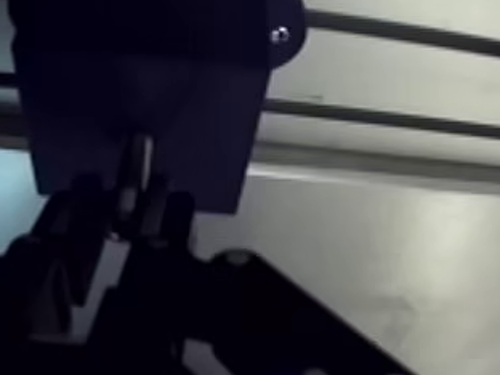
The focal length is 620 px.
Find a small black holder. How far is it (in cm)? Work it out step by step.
Location: (156, 13)
Edge pixels: (14, 48), (269, 76)
Apparent size = √((269 - 14)² + (76 - 48)²) = 257 px
Real size ≈ 7.4 cm
Distance from the camera = focal length · real size / apparent size = 620 · 7.4 / 257 = 17.9 cm
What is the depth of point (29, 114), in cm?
18.5
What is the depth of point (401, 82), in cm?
27.0
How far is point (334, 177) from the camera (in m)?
0.300
